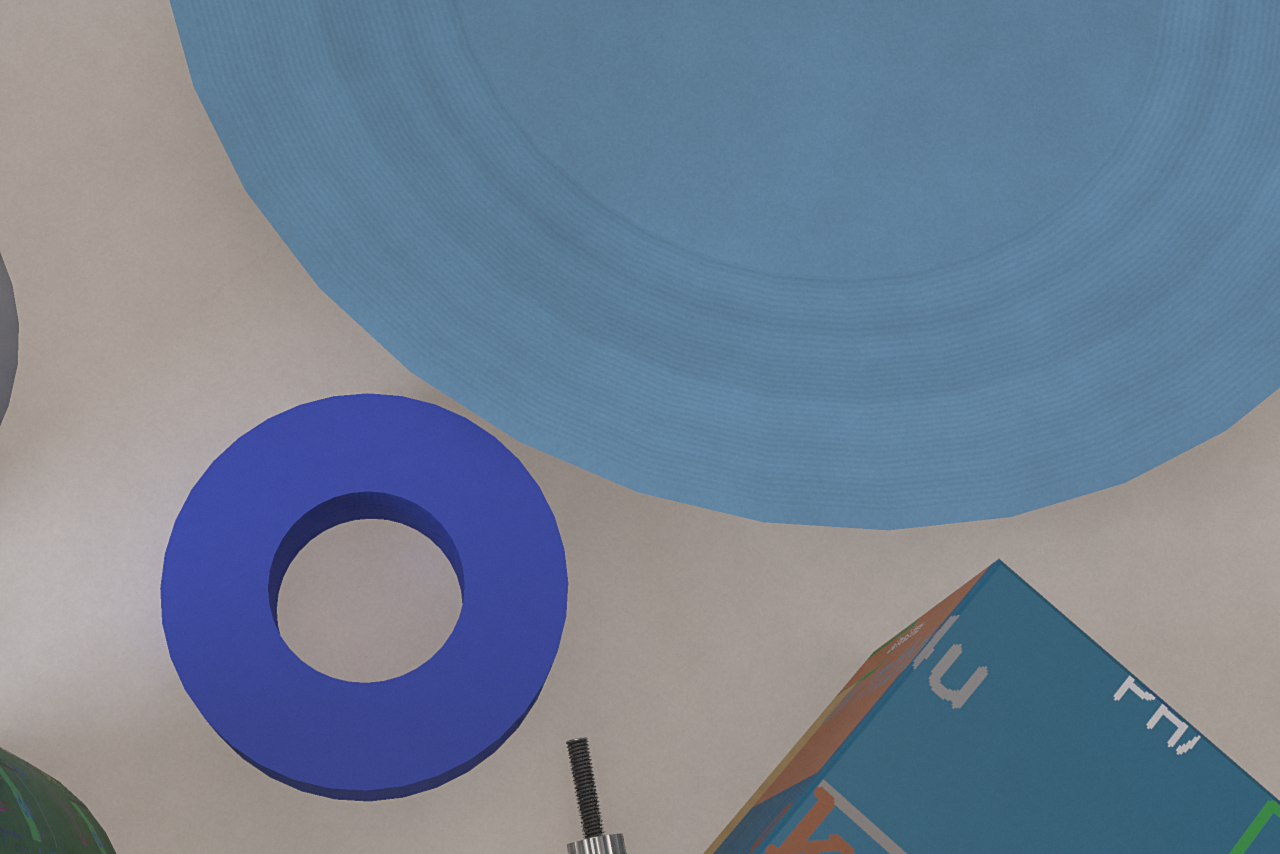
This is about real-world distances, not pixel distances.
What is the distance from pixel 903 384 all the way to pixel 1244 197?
0.257ft

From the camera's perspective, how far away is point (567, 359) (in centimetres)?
32.1

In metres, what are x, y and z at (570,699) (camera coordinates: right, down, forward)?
(-0.012, 0.047, 0.320)

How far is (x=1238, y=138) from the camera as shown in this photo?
0.355 metres

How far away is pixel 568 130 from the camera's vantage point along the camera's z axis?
0.347 metres

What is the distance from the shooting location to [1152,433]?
32.4 cm

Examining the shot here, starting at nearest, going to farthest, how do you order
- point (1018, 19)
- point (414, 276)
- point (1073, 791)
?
point (1073, 791) < point (414, 276) < point (1018, 19)

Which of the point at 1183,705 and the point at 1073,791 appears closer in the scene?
the point at 1073,791

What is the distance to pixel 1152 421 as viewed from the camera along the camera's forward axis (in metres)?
0.325

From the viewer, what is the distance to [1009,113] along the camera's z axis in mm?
358

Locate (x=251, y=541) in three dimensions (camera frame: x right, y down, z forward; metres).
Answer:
(-0.064, 0.019, 0.302)

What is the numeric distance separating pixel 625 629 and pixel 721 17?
0.397ft

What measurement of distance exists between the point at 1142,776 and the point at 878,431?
9.2 centimetres

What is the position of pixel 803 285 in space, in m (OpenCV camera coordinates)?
(0.030, -0.026, 0.342)

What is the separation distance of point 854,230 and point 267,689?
13.8 cm

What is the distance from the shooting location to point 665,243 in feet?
1.121

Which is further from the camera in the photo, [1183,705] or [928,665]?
[1183,705]

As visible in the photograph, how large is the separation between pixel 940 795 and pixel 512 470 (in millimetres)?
100

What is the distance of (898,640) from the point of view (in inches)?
11.75

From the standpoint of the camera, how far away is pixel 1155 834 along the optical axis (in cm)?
24.6

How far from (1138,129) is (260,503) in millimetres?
183

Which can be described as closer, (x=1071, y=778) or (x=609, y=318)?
(x=1071, y=778)

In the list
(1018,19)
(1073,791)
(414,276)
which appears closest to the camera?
(1073,791)
